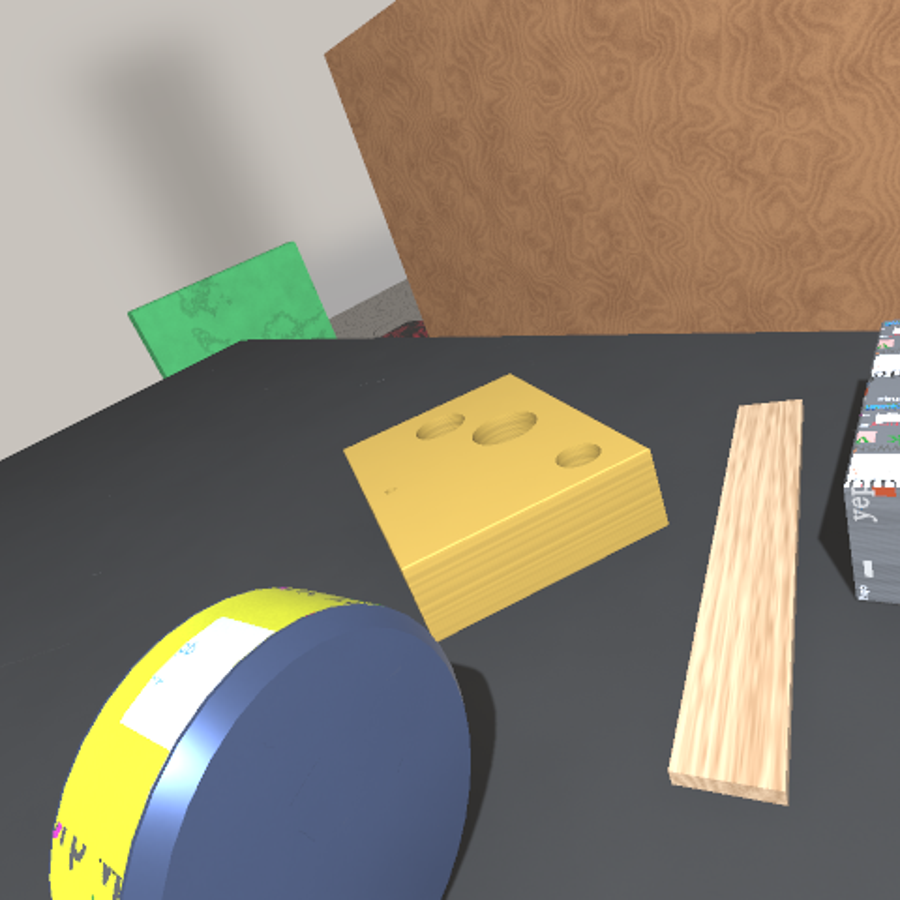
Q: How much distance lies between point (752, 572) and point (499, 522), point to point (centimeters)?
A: ~7.9 centimetres
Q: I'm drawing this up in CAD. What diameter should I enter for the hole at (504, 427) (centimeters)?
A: ~3.0 centimetres
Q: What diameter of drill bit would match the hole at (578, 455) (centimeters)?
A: ~1.7 centimetres
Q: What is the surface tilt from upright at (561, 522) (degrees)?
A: ~0 degrees
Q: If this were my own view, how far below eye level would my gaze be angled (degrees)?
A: ~24 degrees
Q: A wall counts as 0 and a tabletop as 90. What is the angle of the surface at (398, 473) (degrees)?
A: ~90 degrees
